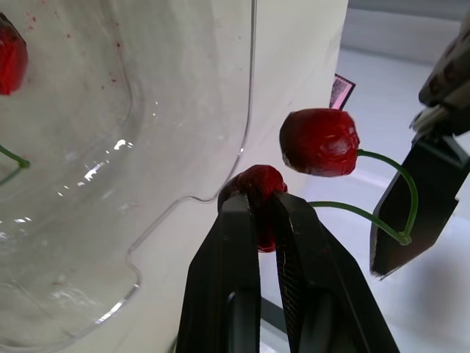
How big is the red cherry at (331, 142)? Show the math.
Real span ≈ 2.8 cm
Edges: (280, 142), (359, 142)
Span in pixels = 359 − 280 = 79 px
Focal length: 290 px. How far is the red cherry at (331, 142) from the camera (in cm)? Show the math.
Depth = focal length × real span ÷ span in pixels = 290 × 2.8 ÷ 79 = 10.3 cm
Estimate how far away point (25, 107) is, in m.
0.13
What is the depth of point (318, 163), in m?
0.10
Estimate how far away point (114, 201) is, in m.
0.20
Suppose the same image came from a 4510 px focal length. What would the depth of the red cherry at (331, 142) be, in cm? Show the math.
Depth = focal length × real span ÷ span in pixels = 4510 × 2.8 ÷ 79 = 159.8 cm
